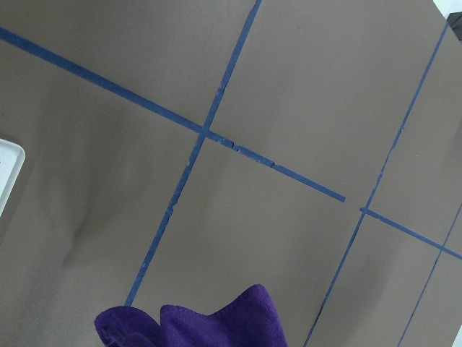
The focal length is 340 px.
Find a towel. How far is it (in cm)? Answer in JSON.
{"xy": [246, 323], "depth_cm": 25.9}
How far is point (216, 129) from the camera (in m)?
0.437
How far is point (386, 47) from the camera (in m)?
0.580
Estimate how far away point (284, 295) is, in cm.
59.6
